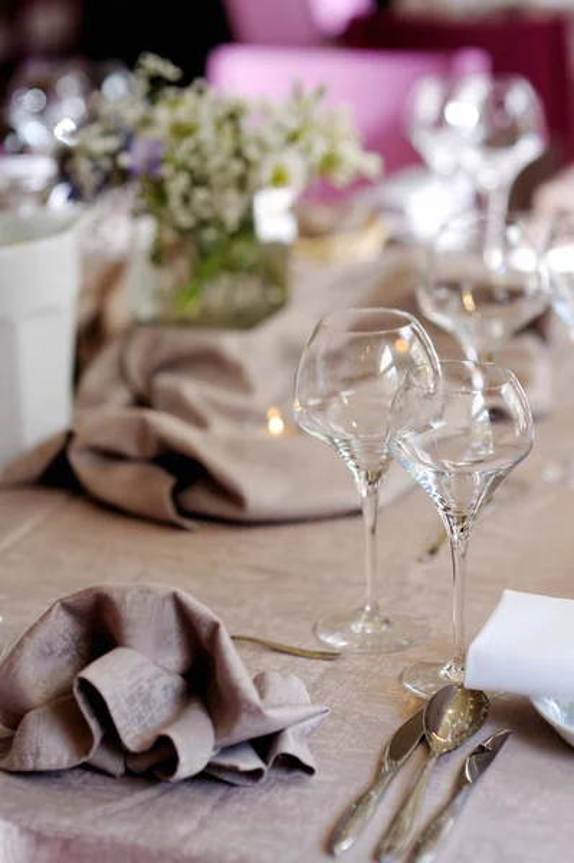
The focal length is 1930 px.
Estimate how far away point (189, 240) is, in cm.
172.7
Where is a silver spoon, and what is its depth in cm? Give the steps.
Pixel: (440, 738)
Endpoints: (380, 862), (468, 689)
Apparent span = sqrt((468 - 380)^2 + (862 - 689)^2) = 194 px
Actual span: about 11.0 cm
Distance = focal length * actual span / apparent span = 1930 * 11.0 / 194 = 109.4 cm
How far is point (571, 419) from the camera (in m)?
1.69
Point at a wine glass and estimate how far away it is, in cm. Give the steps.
Pixel: (358, 435)
Endpoints: (353, 308), (367, 650)
Apparent span = sqrt((367 - 353)^2 + (650 - 308)^2) = 342 px
Actual span: about 21.8 cm
Distance = focal length * actual span / apparent span = 1930 * 21.8 / 342 = 123.0 cm
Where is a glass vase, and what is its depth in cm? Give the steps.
Pixel: (212, 274)
Endpoints: (128, 286), (288, 262)
Apparent span = sqrt((288 - 128)^2 + (286 - 262)^2) = 162 px
Actual span: about 14.7 cm
Distance = focal length * actual span / apparent span = 1930 * 14.7 / 162 = 175.1 cm
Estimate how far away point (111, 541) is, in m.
1.42
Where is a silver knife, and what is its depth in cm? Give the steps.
Pixel: (377, 786)
Endpoints: (333, 853), (423, 709)
Apparent span = sqrt((423 - 333)^2 + (853 - 709)^2) = 170 px
Actual span: about 9.1 cm
Distance = focal length * actual span / apparent span = 1930 * 9.1 / 170 = 103.3 cm
